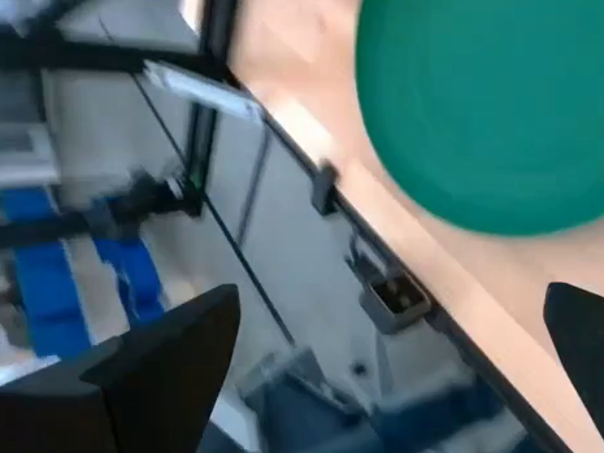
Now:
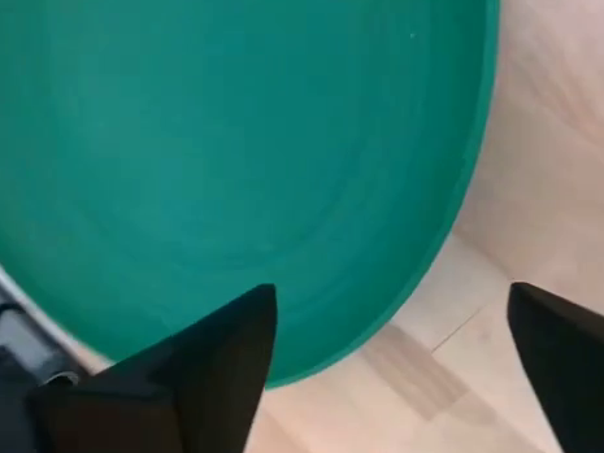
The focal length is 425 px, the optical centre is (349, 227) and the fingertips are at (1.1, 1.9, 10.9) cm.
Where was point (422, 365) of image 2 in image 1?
out of view
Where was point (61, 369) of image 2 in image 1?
[395, 275]
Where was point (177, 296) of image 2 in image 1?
[501, 189]
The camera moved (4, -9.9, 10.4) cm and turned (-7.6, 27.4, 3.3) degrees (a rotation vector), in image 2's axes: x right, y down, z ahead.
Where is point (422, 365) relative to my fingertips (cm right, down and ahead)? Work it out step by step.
In image 1: out of view, so can't triangulate
Estimated depth ~ 16.9 cm
Right of the camera = (x - centre x) * depth / focal length = (422 - 349) * 16.9 / 425 = 2.9 cm
Down from the camera = (y - centre y) * depth / focal length = (365 - 227) * 16.9 / 425 = 5.5 cm
Offset = (right, down, depth) - fingertips = (2.9, 5.5, 16.9) - (1.1, 1.9, 10.9) = (1.8, 3.6, 6.0) cm
Between the fingers? no
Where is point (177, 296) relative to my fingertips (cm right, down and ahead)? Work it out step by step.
In image 1: (501, 189)
Lens distortion: small
With the camera's turn undone = (501, 189) rotated by (7.6, -27.4, -3.3) degrees = (288, 131)
Shift in y = 131 - 296 = -165 px
Pixels from centre = 131 - 227 = -96 px
Depth = (focal length * move down - pixels from centre * move ahead) / shift = (425 * (-9.9) - (-96) * 10.4) / (-165) = (-4207.5 - (-998.4)) / (-165) = -3209.1 / (-165) = 19.4 cm
Right of the camera = (x - centre x) * depth / focal length = (177 - 349) * 19.4 / 425 = -7.9 cm
Down from the camera = (y - centre y) * depth / focal length = (296 - 227) * 19.4 / 425 = 3.1 cm
Offset = (right, down, depth) - fingertips = (-7.9, 3.1, 19.4) - (1.1, 1.9, 10.9) = (-9.0, 1.2, 8.5) cm
Between the fingers? no
